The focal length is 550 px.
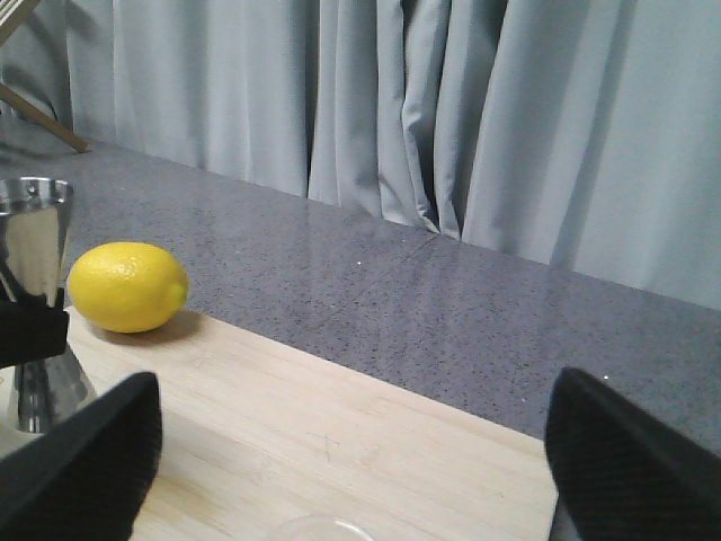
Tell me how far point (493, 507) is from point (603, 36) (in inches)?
18.58

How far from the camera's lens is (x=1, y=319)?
0.240m

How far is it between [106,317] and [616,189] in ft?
1.670

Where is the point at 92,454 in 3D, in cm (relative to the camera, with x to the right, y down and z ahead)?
(-3.9, 2.8, 8.1)

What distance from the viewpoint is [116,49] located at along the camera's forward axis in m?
0.838

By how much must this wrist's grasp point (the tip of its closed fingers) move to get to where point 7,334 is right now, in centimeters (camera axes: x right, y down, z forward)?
(-15.6, 0.1, 12.5)

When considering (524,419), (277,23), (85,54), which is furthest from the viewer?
(85,54)

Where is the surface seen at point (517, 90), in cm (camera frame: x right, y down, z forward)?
(16.0, -17.5, 58.0)

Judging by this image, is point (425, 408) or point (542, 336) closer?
point (425, 408)

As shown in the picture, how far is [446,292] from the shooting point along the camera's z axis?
1.793 ft

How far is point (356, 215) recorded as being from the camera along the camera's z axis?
722 mm

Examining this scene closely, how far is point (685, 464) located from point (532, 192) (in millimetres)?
583

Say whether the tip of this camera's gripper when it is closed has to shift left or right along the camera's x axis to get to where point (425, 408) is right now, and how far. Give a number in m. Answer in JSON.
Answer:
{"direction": "right", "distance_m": 0.039}

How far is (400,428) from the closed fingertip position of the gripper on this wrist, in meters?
0.234

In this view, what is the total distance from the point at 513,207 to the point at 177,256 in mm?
376

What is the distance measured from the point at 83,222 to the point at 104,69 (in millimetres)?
368

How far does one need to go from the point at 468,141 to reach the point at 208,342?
37.5cm

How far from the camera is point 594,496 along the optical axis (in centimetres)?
8.8

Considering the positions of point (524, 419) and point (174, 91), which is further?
point (174, 91)

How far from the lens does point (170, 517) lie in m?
0.270

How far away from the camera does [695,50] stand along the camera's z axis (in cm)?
50.6

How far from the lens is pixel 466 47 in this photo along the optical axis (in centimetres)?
57.8

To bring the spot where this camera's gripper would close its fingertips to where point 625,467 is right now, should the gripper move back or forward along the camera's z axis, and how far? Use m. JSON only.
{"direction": "back", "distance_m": 0.037}

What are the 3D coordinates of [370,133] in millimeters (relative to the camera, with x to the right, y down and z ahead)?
(7, -158, 696)

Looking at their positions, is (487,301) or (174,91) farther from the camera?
(174,91)

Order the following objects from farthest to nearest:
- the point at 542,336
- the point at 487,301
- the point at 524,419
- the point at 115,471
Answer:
the point at 487,301, the point at 542,336, the point at 524,419, the point at 115,471

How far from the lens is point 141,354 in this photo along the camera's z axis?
0.388 metres
